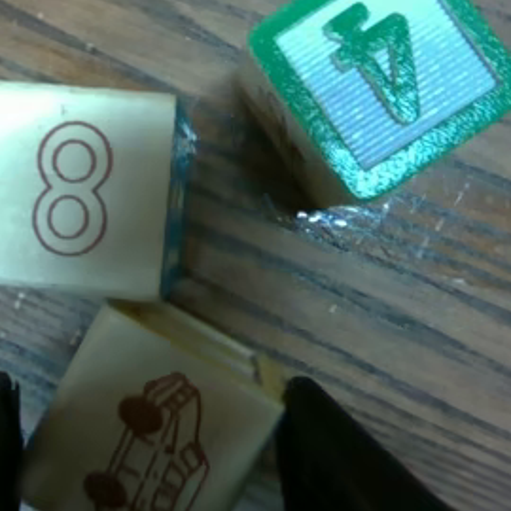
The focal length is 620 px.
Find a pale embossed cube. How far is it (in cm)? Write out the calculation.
Location: (80, 150)
Edges: (64, 288), (84, 89)
Apparent size = √((84 - 64)² + (288 - 89)²) = 200 px
Actual size ≈ 2.9 cm
Distance = focal length · actual size / apparent size = 620 · 2.9 / 200 = 9.0 cm
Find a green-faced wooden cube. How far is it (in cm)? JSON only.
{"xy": [383, 74], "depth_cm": 8.5}
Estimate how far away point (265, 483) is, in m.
0.112
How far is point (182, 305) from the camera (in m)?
0.116
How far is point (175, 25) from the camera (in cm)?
11.9
